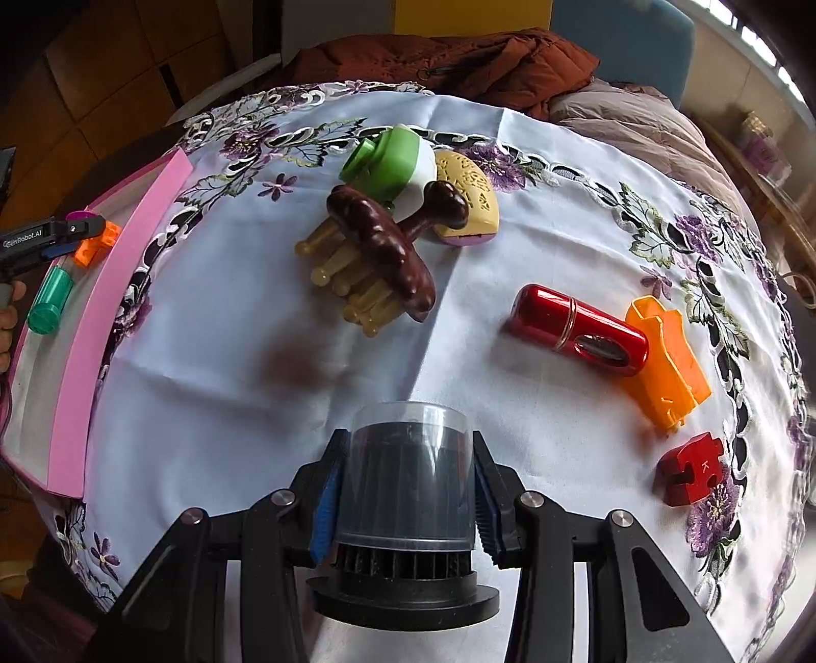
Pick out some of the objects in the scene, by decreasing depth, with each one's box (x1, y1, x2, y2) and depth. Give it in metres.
red perfume atomizer: [509, 284, 649, 377]; 0.121 m
orange plastic part: [623, 296, 711, 430]; 0.110 m

